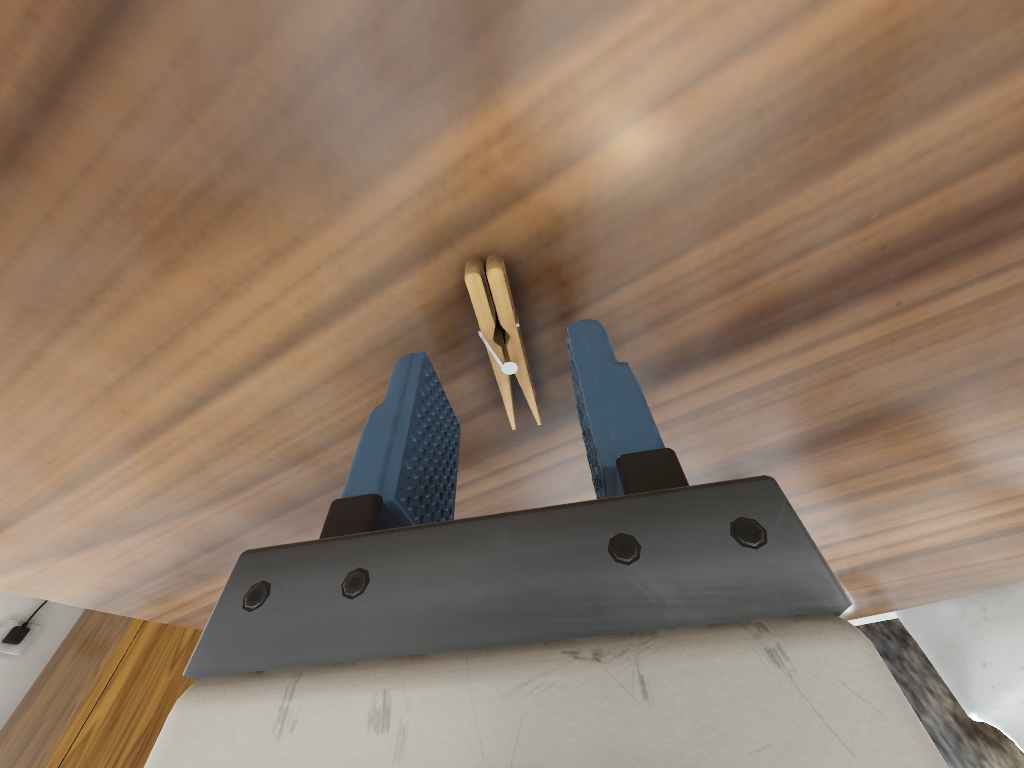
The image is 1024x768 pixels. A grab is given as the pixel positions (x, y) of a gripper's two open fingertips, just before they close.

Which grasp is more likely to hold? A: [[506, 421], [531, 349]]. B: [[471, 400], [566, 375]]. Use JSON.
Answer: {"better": "B", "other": "finger_hits_object"}

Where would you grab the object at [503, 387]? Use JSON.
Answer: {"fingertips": [[461, 356], [554, 339]]}

